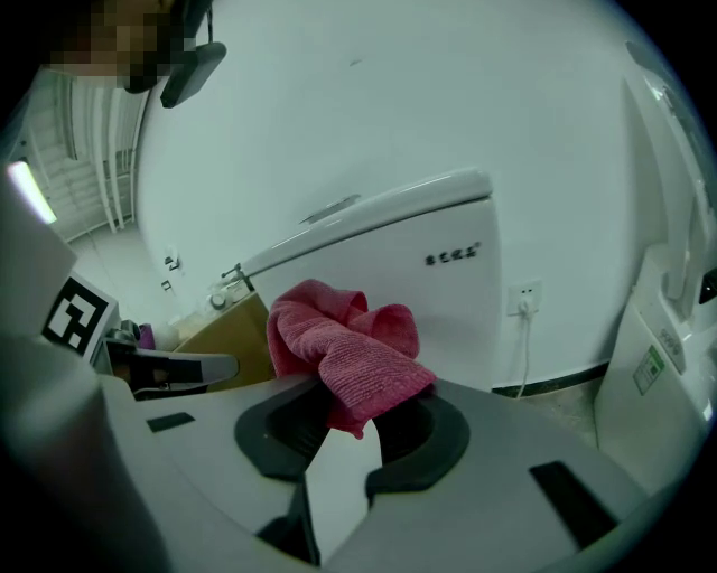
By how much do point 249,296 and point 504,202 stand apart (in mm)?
577

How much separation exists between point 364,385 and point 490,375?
22.5 centimetres

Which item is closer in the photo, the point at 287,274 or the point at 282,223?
the point at 287,274

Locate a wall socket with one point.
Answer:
(520, 294)

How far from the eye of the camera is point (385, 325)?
110 millimetres

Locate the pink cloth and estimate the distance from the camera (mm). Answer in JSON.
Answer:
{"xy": [348, 350], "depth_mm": 78}

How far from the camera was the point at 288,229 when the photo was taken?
0.449m

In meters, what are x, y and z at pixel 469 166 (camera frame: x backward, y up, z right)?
(-0.238, 0.214, 0.203)

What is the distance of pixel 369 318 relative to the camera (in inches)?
4.26

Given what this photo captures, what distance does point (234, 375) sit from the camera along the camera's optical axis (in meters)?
0.148

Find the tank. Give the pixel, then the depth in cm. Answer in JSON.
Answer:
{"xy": [382, 253], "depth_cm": 15.7}

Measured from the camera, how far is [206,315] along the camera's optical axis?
0.348 m

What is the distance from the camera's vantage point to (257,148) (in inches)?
14.10

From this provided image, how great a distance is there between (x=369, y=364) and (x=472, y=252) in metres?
0.125

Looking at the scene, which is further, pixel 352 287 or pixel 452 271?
pixel 352 287

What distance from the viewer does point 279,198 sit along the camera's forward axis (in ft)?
1.353

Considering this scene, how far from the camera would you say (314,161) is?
1.101ft

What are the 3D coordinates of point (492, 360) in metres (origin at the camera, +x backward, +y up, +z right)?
(-0.168, -0.096, 0.168)

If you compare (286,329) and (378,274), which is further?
(378,274)

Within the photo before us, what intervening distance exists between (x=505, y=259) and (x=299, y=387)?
0.404 meters
